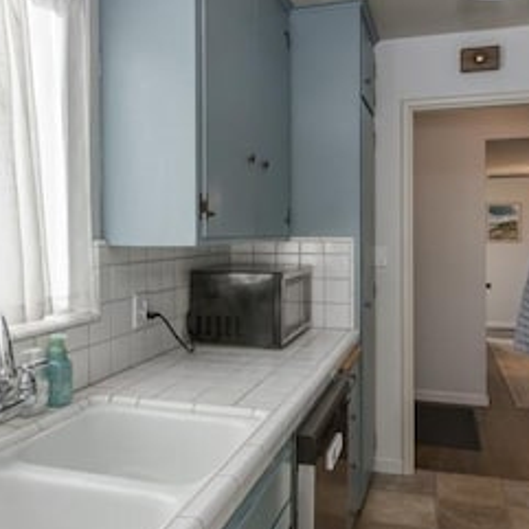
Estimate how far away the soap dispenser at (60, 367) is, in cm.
146.3
